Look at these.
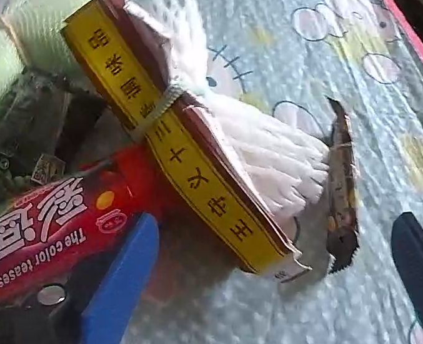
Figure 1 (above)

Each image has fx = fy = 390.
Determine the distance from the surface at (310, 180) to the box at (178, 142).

Somewhere around 0.056 metres.

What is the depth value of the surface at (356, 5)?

0.270 metres.

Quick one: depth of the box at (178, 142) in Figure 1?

The depth is 0.137 metres.

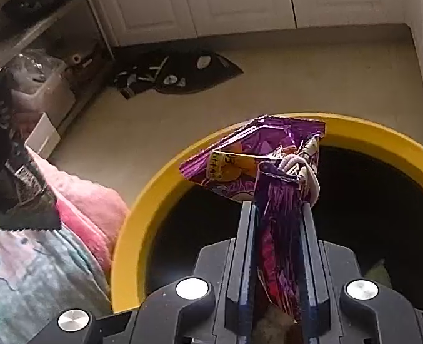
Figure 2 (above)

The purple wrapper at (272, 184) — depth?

That's 0.119 metres.

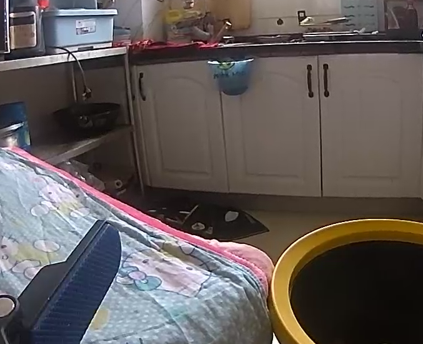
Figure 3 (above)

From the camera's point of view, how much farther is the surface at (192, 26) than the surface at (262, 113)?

Looks like 0.407 metres.

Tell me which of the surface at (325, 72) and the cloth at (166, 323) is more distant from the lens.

The more distant is the surface at (325, 72).

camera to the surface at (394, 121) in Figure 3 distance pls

Looks like 1.354 metres.

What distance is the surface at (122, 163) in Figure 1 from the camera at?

It's roughly 0.143 metres from the lens.

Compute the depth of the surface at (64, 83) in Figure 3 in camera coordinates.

Around 1.815 metres.

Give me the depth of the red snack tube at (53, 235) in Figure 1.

Close to 0.127 metres.

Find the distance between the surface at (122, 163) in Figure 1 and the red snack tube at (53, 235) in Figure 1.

roughly 0.038 metres

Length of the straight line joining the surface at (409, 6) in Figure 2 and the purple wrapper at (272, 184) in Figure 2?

~1.279 metres

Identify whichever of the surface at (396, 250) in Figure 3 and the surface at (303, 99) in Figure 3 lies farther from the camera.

The surface at (303, 99) in Figure 3 is further away.

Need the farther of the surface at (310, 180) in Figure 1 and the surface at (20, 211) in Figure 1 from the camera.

That would be the surface at (310, 180) in Figure 1.

